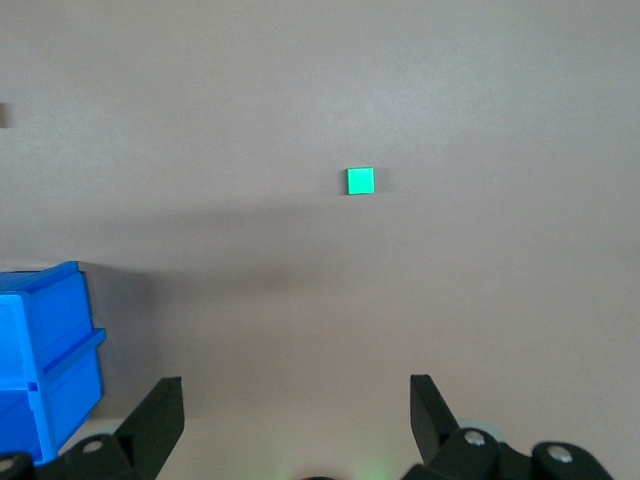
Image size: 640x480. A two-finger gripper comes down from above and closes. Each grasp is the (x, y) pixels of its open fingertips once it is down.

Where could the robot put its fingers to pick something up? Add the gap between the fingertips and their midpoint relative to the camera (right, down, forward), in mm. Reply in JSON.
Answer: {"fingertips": [[340, 181], [379, 180]], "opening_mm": 55, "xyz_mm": [54, -87, 556]}

